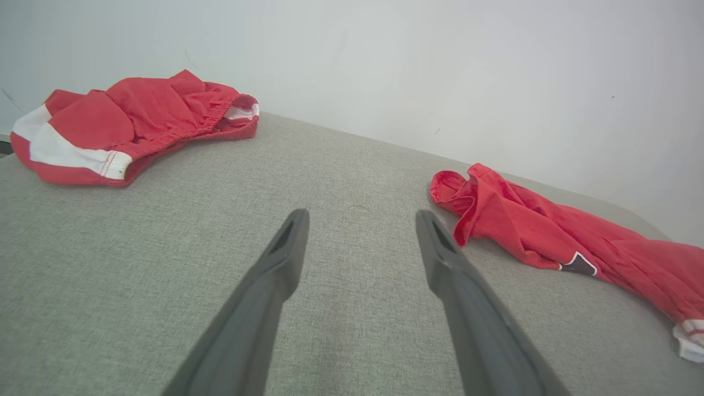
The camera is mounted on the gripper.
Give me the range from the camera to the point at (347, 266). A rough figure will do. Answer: Approximately 220 millimetres.
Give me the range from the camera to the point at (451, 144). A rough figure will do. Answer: Approximately 676 millimetres.
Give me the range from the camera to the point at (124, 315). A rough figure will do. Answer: Approximately 158 millimetres.
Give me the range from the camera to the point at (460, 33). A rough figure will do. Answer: Approximately 545 millimetres.
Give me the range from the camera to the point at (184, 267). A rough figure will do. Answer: Approximately 188 millimetres.
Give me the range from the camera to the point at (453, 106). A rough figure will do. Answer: Approximately 625 millimetres.
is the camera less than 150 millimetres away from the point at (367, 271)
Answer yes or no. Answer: No.
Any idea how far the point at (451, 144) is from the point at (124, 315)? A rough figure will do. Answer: Approximately 688 millimetres.
